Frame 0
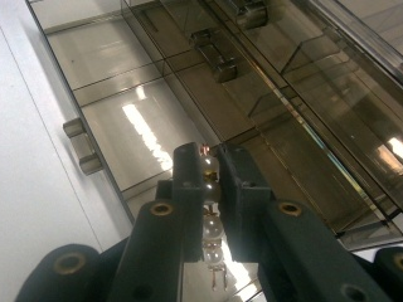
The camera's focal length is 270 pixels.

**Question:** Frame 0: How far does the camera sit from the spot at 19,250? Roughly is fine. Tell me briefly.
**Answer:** About 13 centimetres.

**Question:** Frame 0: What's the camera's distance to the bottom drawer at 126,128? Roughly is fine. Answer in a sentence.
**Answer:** Its depth is about 17 centimetres.

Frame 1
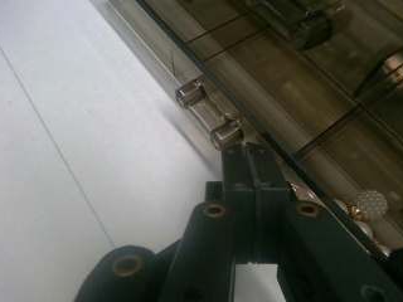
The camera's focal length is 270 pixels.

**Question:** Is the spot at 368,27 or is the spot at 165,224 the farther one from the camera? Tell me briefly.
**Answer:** the spot at 165,224

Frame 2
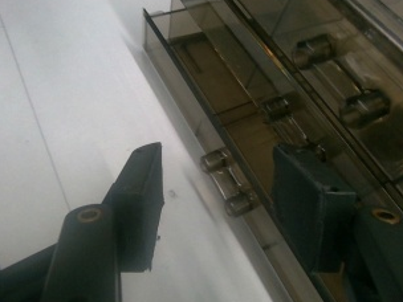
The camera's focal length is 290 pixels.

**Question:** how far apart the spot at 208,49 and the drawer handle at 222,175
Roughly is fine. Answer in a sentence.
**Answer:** It's about 9 centimetres.

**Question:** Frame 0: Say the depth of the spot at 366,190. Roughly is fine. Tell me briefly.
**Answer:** Depth: 11 centimetres.

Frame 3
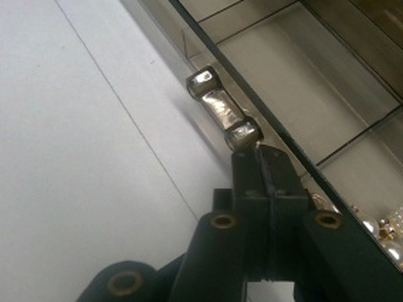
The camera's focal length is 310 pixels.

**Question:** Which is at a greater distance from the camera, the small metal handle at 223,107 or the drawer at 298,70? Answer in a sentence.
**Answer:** The drawer is further.

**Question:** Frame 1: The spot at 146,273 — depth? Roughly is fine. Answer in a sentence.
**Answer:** The camera is 6 centimetres from the spot at 146,273.

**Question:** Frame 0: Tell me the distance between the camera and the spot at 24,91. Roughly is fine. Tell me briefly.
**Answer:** 17 centimetres, roughly.

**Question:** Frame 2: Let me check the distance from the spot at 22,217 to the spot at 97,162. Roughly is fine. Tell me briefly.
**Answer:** Straight line: 4 centimetres.

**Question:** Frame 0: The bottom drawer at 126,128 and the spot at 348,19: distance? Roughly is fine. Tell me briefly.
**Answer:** Estimated: 13 centimetres.

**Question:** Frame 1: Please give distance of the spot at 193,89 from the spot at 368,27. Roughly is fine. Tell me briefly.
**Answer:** 6 centimetres or so.

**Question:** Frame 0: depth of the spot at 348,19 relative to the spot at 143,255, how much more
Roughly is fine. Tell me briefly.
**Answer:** 4 centimetres farther.

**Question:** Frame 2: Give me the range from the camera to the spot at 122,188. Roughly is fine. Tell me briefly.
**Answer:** Estimated at 7 centimetres.

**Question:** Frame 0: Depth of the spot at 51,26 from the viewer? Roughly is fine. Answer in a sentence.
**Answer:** The camera is 20 centimetres from the spot at 51,26.

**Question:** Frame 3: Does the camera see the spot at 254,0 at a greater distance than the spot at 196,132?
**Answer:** Yes.

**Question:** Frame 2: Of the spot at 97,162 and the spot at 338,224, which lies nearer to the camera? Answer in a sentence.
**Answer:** I'd say the spot at 338,224.

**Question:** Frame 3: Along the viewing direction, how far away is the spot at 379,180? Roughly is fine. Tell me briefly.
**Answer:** 11 centimetres from the camera.

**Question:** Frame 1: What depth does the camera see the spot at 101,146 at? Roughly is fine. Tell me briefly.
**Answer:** Depth: 13 centimetres.

